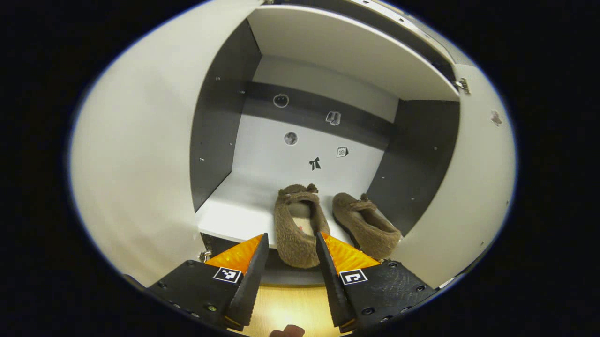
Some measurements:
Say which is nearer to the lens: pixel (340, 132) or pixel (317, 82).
pixel (317, 82)
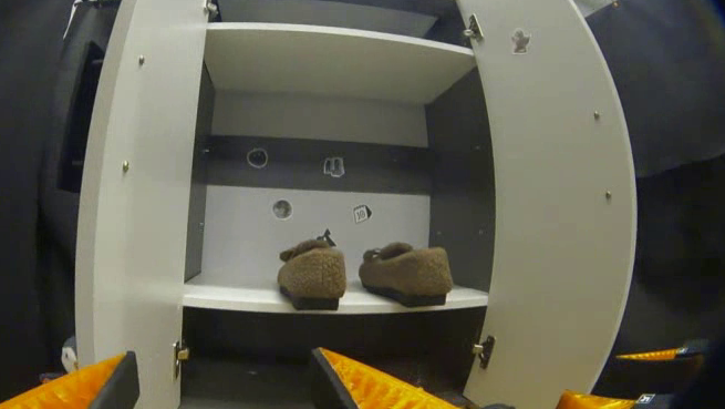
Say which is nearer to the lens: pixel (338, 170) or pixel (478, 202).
pixel (478, 202)
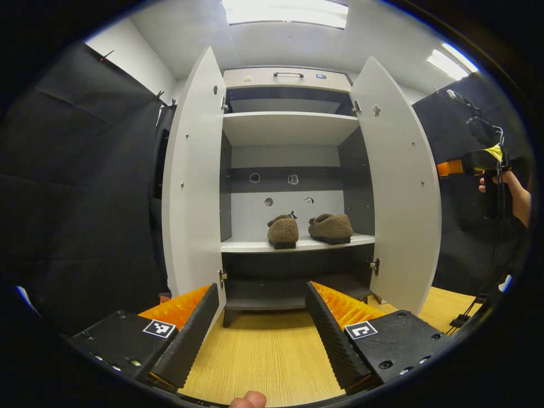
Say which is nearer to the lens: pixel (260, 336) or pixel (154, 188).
pixel (260, 336)
